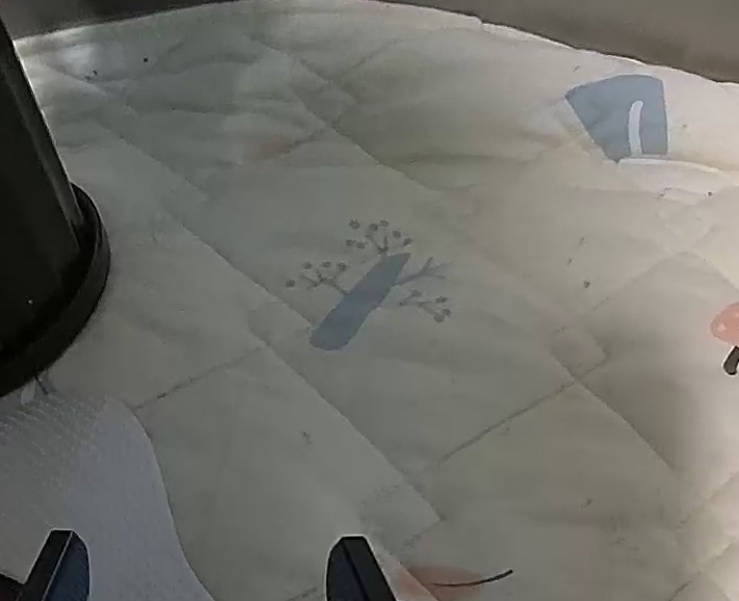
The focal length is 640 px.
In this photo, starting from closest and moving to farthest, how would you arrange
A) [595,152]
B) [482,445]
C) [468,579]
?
1. [468,579]
2. [482,445]
3. [595,152]

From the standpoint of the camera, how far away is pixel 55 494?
155 millimetres

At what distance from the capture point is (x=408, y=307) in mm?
209

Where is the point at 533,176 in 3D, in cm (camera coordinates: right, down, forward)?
(6.7, -5.0, 24.7)

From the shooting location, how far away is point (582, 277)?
0.714 feet

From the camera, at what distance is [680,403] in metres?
0.188

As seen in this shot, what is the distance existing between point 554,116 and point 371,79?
76 millimetres

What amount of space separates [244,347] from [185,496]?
0.171ft

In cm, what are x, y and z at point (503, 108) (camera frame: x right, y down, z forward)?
(5.8, -7.8, 25.1)

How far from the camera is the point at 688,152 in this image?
0.248m

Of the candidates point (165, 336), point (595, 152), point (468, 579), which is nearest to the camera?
point (468, 579)

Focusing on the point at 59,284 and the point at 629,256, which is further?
the point at 629,256

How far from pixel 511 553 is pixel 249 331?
0.106 metres

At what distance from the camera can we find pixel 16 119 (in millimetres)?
156

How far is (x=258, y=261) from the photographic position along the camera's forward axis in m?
0.221

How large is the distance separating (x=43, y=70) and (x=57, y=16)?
29 millimetres

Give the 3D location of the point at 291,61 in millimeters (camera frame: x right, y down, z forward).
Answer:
(-28, -101, 256)

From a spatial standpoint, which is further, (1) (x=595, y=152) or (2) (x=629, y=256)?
(1) (x=595, y=152)

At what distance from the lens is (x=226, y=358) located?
19.5 cm

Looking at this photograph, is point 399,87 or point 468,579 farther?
point 399,87

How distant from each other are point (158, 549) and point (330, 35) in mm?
207

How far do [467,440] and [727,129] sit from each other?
0.191 meters

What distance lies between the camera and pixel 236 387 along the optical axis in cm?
18.8
